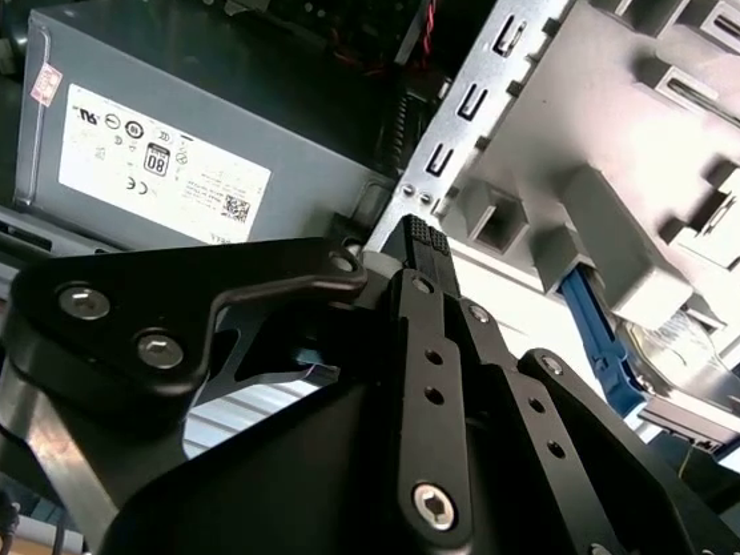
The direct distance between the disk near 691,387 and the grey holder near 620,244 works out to 0.09 m.
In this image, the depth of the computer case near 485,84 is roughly 0.17 m.
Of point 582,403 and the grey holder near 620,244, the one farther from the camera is the grey holder near 620,244.
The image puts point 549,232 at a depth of 0.37 m.
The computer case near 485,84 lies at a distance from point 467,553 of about 0.15 m.
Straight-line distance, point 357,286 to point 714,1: 0.29 m.
